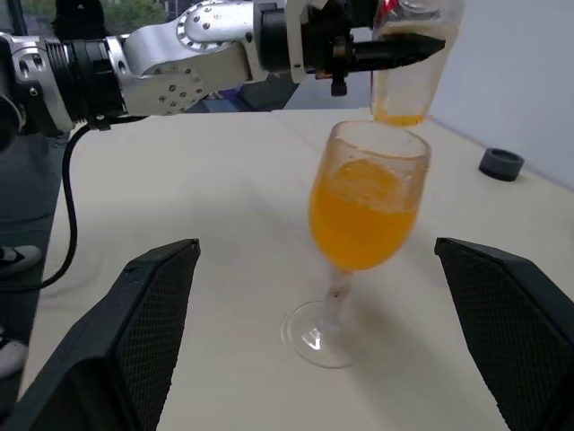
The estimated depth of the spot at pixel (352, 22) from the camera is 25.4 cm.
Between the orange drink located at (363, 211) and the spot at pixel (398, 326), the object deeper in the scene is the spot at pixel (398, 326).
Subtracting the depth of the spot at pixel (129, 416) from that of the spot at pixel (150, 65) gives 19.4 cm.
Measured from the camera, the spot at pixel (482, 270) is 8.2 cm away.
